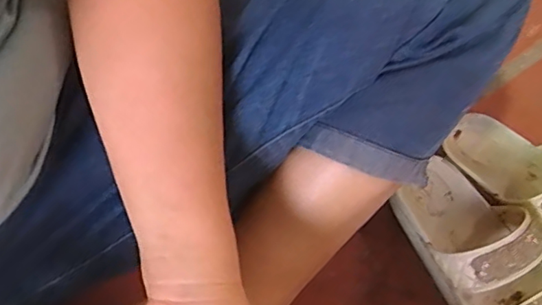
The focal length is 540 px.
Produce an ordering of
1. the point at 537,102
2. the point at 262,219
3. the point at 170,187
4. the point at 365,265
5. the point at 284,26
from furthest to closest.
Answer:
the point at 537,102 > the point at 365,265 > the point at 262,219 > the point at 284,26 > the point at 170,187

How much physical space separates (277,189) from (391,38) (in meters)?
0.120

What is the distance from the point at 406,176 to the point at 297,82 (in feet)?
0.305

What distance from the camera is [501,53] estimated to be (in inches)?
13.16

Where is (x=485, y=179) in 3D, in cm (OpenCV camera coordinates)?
(20.0, 2.6, 48.7)

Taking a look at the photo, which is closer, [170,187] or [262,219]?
[170,187]

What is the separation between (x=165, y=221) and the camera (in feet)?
0.952

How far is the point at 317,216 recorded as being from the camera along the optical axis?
0.347m

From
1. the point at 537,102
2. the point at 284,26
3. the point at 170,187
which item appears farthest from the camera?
the point at 537,102

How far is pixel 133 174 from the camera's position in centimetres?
29.9

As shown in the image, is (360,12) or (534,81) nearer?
(360,12)

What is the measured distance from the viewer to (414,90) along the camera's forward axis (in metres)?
0.328

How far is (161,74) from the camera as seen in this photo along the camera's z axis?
296mm

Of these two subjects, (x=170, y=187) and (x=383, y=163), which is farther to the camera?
(x=383, y=163)

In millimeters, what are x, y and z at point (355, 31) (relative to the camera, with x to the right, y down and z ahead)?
(50, -72, 315)

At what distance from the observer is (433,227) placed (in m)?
0.475

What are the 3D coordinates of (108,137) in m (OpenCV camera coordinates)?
(-0.089, -0.008, 0.311)

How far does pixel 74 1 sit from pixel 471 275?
0.343m

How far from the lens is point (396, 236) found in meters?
0.490

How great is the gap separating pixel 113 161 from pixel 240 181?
0.080 m

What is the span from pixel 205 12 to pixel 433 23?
137 mm

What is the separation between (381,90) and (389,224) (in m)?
0.200

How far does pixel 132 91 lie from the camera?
294 mm
